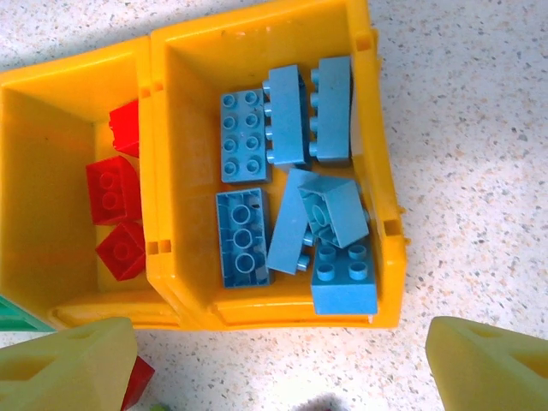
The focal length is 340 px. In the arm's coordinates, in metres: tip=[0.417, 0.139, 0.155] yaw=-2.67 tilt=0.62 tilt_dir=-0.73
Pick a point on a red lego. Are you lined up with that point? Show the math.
Red lego: at (113, 179)
Spot straight below the gripper: (318, 294)
Offset right in the image ≈ -0.159 m
Offset up in the image ≈ 0.076 m
Image right, in the arm's axes = (cos(yaw), sin(yaw)) = (cos(-2.67), sin(-2.67)) = (-0.891, -0.454)
Image up, in the arm's axes = (-sin(yaw), cos(yaw)) = (0.454, -0.891)
Move = offset right × image right + offset up × image up = -0.159 × (-0.891, -0.454) + 0.076 × (0.454, -0.891) = (0.176, 0.004) m
Goal = tip + move = (0.417, 0.139) + (0.176, 0.004) = (0.593, 0.143) m
Length of the move = √(0.176² + 0.004²) = 0.176 m
Lined up (within 0.02 m)? 0.176 ≥ 0.02, so no
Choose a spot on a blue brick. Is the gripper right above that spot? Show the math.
Blue brick: at (242, 210)
Spot straight below the gripper: (318, 294)
Offset right in the image ≈ -0.055 m
Offset up in the image ≈ 0.048 m
Image right, in the arm's axes = (cos(yaw), sin(yaw)) = (cos(-2.67), sin(-2.67)) = (-0.891, -0.454)
Image up, in the arm's axes = (-sin(yaw), cos(yaw)) = (0.454, -0.891)
Move = offset right × image right + offset up × image up = -0.055 × (-0.891, -0.454) + 0.048 × (0.454, -0.891) = (0.071, -0.018) m
Goal = tip + move = (0.417, 0.139) + (0.071, -0.018) = (0.488, 0.121) m
Length of the move = √(0.071² + (-0.018)²) = 0.073 m
Lined up (within 0.02 m)? 0.073 ≥ 0.02, so no
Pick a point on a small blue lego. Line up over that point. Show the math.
Small blue lego: at (331, 79)
Spot straight below the gripper: (318, 294)
Offset right in the image ≈ 0.008 m
Offset up in the image ≈ 0.125 m
Image right, in the arm's axes = (cos(yaw), sin(yaw)) = (cos(-2.67), sin(-2.67)) = (-0.891, -0.454)
Image up, in the arm's axes = (-sin(yaw), cos(yaw)) = (0.454, -0.891)
Move = offset right × image right + offset up × image up = 0.008 × (-0.891, -0.454) + 0.125 × (0.454, -0.891) = (0.050, -0.115) m
Goal = tip + move = (0.417, 0.139) + (0.050, -0.115) = (0.467, 0.024) m
Length of the move = √(0.050² + (-0.115)²) = 0.125 m
Lined up before moving (within 0.02 m)? 0.125 ≥ 0.02, so no
